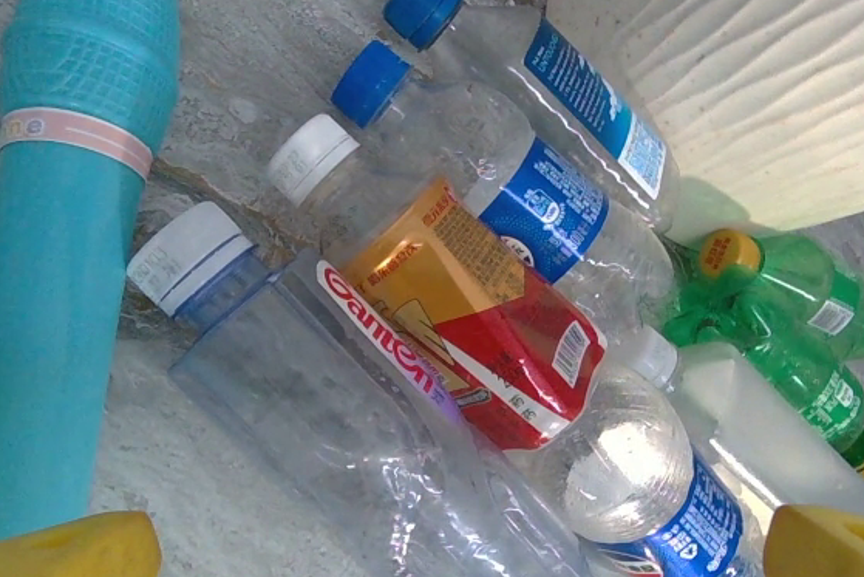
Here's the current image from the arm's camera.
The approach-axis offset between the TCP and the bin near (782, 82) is 0.206 meters.
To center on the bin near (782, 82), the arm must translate right.
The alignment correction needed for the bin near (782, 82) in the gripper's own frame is 0.138 meters right and 0.051 meters up.
